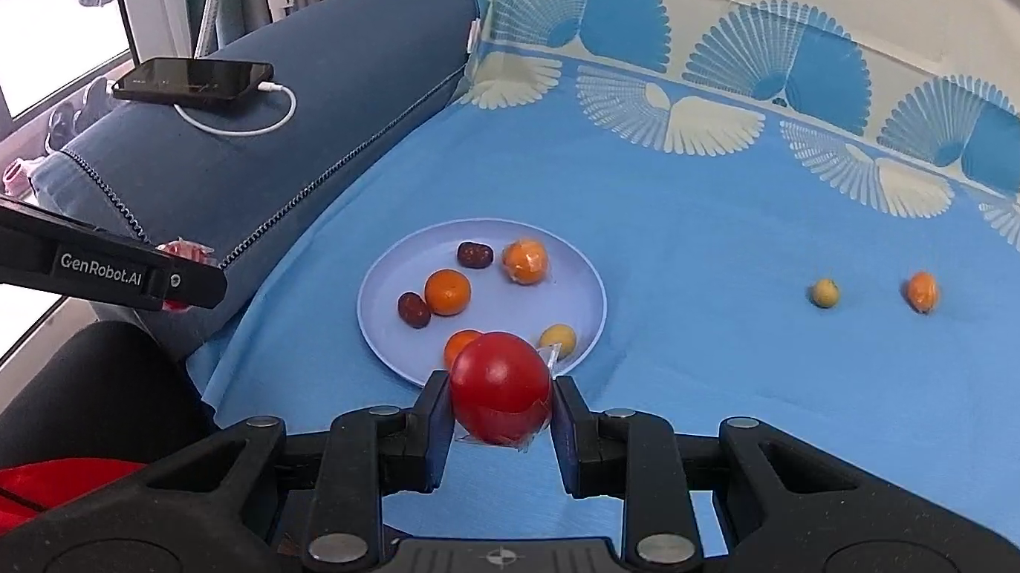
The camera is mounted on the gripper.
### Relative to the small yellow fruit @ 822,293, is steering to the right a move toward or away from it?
Toward

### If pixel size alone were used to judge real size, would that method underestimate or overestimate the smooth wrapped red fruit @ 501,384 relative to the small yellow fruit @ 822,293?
Overestimate

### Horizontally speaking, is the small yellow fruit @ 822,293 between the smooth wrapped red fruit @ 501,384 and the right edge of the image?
Yes

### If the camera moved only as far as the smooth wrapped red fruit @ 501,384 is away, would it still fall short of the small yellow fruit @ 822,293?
Yes

